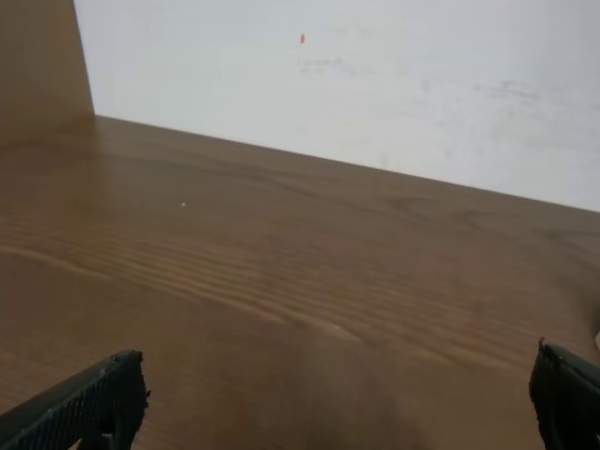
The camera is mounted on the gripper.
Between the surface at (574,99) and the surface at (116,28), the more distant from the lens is the surface at (116,28).
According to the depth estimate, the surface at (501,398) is 28.2 centimeters from the camera.
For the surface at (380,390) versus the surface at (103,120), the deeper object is the surface at (103,120).
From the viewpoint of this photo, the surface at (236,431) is 25.3 centimeters away.
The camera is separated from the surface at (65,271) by 37.0 centimeters.
